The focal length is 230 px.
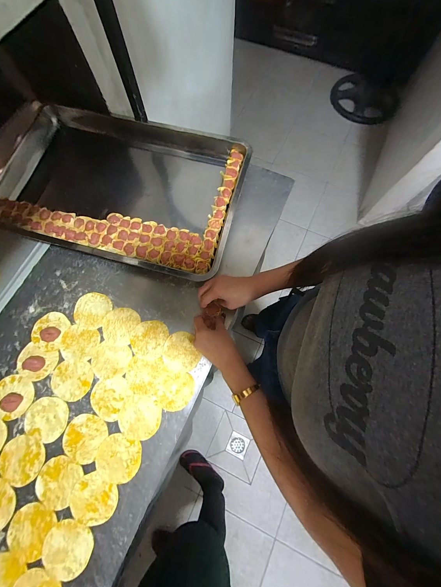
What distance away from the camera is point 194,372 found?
47.1cm

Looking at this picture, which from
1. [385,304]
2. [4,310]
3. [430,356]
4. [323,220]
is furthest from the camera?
[323,220]

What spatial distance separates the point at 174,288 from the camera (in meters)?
0.529

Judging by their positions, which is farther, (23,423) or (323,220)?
(323,220)

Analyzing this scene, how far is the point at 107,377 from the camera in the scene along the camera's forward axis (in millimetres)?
472

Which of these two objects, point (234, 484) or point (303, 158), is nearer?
point (234, 484)

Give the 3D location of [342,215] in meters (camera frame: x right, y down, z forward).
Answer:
(0.796, -0.516, 1.505)

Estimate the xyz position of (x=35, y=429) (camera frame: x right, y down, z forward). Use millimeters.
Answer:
(-364, 266, 439)

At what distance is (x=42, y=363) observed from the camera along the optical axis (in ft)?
1.543

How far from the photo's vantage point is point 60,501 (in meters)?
0.407

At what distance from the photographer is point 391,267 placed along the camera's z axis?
0.182 metres

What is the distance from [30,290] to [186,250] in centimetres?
37.3

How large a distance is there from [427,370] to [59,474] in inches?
23.14

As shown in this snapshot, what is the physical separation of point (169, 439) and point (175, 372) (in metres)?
0.123

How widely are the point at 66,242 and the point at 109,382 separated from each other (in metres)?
0.324

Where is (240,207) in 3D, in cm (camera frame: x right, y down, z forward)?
(4.8, -22.1, 57.7)

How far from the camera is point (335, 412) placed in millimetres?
168

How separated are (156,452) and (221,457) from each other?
0.865 metres

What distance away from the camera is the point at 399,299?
0.169 m

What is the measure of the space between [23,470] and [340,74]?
2814mm

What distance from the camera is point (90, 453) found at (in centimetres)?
42.9

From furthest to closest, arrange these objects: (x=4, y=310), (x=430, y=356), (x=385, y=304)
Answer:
(x=4, y=310)
(x=385, y=304)
(x=430, y=356)

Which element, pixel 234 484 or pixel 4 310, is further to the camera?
pixel 234 484
